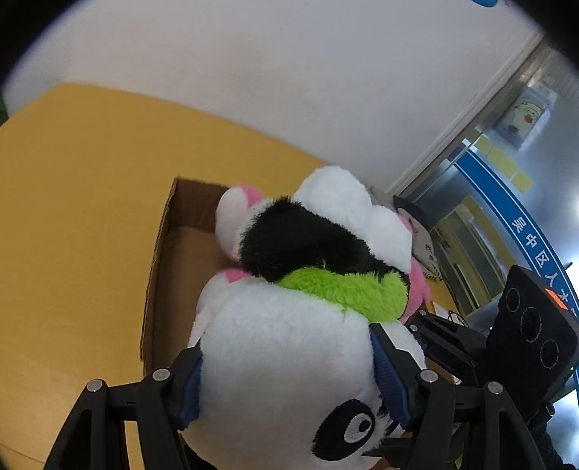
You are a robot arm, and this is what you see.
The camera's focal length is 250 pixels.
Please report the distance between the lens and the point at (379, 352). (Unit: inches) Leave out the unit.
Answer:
3.3
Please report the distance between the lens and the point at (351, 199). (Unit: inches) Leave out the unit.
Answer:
5.4
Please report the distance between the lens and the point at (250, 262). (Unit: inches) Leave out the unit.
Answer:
4.5
